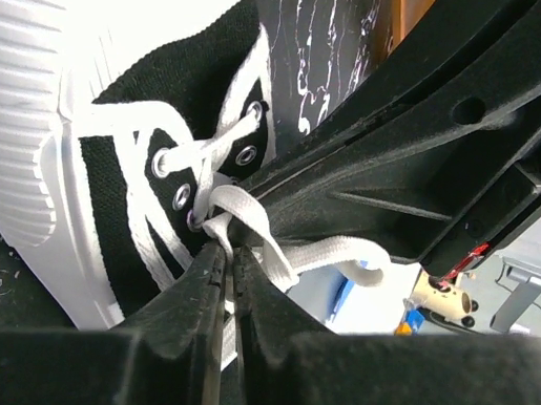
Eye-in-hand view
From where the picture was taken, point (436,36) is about 143 mm away.
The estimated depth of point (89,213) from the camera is 111 mm.
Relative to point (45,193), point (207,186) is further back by 34 mm.
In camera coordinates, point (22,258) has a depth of 134 mm.
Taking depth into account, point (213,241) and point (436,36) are 94 mm apart.
